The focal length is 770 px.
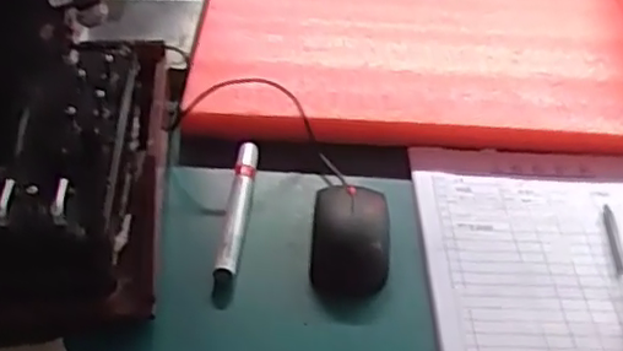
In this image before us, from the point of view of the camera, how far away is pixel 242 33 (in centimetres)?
70.8

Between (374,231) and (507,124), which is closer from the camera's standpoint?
(374,231)

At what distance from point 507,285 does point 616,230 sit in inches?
4.25

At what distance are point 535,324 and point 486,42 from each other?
0.31 metres

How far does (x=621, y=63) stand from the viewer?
0.69 metres

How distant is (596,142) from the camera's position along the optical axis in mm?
623

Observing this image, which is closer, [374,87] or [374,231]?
[374,231]

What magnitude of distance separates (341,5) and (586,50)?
0.24 meters

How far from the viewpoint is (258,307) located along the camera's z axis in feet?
1.67

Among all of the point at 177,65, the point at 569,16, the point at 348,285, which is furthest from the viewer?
the point at 569,16

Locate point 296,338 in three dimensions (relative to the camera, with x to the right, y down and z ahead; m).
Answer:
(-0.010, 0.105, 0.496)

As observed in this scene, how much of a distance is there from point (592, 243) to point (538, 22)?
0.28 m

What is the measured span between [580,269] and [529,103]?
16.8 centimetres

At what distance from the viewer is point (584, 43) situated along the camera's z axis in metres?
0.72

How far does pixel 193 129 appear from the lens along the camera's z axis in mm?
625

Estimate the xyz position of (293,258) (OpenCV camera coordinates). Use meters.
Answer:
(-0.013, 0.058, 0.541)

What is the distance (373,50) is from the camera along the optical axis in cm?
71.1

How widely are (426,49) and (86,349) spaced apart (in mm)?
407

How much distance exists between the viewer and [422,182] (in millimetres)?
602

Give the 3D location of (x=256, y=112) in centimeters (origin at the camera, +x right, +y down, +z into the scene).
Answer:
(-4.4, -5.1, 62.6)

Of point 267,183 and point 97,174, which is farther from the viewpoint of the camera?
point 267,183

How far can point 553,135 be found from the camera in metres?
0.62

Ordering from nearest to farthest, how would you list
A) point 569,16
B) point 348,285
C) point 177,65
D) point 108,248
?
point 108,248 → point 348,285 → point 177,65 → point 569,16
